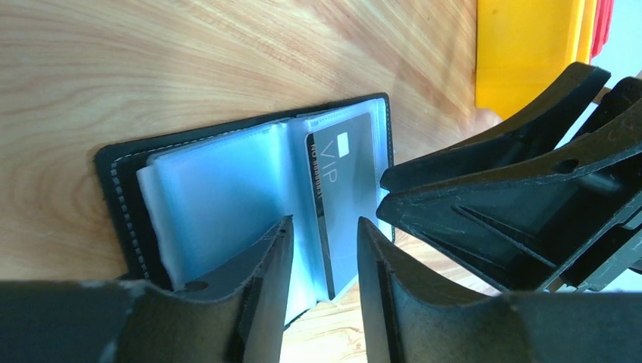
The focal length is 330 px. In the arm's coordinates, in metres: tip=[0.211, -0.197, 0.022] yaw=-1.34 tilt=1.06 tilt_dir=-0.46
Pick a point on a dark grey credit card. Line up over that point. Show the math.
Dark grey credit card: pixel (340, 144)
Going straight down, the gripper lands at: (318, 221)
Error right in the image ~ 0.015 m
Error up in the image ~ 0.036 m
Image right, in the arm's axes = (cos(yaw), sin(yaw)) = (cos(-1.34), sin(-1.34)) = (0.229, -0.973)
Image up, in the arm's axes = (-sin(yaw), cos(yaw)) = (0.973, 0.229)
Move = error right * image right + error up * image up = 0.015 * (0.229, -0.973) + 0.036 * (0.973, 0.229) = (0.038, -0.006) m
Goal = tip + move = (0.211, -0.197) + (0.038, -0.006) = (0.249, -0.203) m
Length of the move = sqrt(0.038**2 + (-0.006)**2) = 0.038 m
Lined up already (within 0.02 m)? 0.038 >= 0.02, so no
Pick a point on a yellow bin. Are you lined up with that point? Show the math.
Yellow bin: pixel (534, 32)
Going straight down, the gripper lands at: (318, 221)
Error right in the image ~ 0.215 m
Error up in the image ~ 0.126 m
Image right, in the arm's axes = (cos(yaw), sin(yaw)) = (cos(-1.34), sin(-1.34)) = (0.229, -0.973)
Image up, in the arm's axes = (-sin(yaw), cos(yaw)) = (0.973, 0.229)
Move = error right * image right + error up * image up = 0.215 * (0.229, -0.973) + 0.126 * (0.973, 0.229) = (0.172, -0.180) m
Goal = tip + move = (0.211, -0.197) + (0.172, -0.180) = (0.383, -0.377) m
Length of the move = sqrt(0.172**2 + (-0.180)**2) = 0.249 m
Lined up (within 0.02 m)? 0.249 >= 0.02, so no
